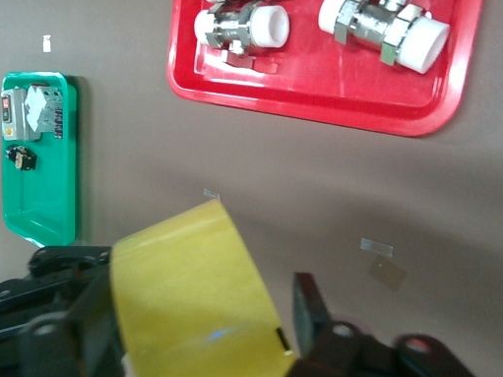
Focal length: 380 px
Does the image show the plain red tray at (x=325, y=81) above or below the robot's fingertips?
Above.
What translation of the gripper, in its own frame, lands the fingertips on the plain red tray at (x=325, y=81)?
Right 10.4 cm, up 10.2 cm, forward 23.1 cm.
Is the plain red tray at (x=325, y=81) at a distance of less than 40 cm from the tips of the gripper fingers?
Yes.
